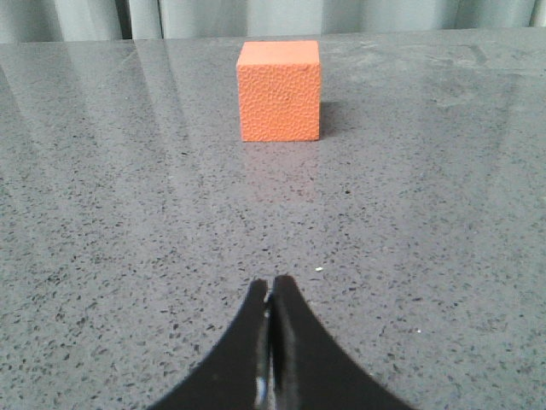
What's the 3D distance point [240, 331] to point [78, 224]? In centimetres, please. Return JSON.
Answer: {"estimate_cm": 19.0}
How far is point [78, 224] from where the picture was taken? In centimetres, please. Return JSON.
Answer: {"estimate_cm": 24.3}
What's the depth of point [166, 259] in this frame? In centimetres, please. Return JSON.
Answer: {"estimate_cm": 21.6}
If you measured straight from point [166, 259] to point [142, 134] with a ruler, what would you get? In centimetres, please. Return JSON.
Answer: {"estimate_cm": 16.0}
